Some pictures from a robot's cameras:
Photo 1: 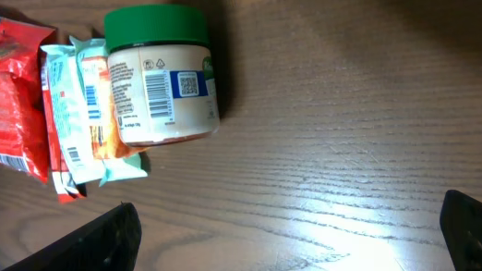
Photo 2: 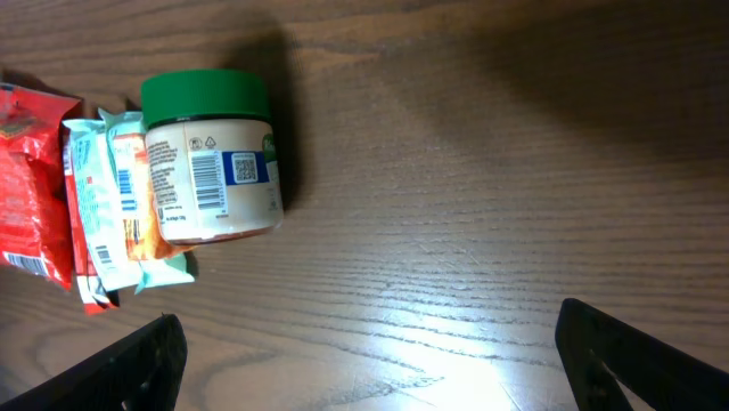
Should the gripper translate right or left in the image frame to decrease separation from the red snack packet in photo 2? left
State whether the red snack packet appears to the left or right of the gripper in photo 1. left
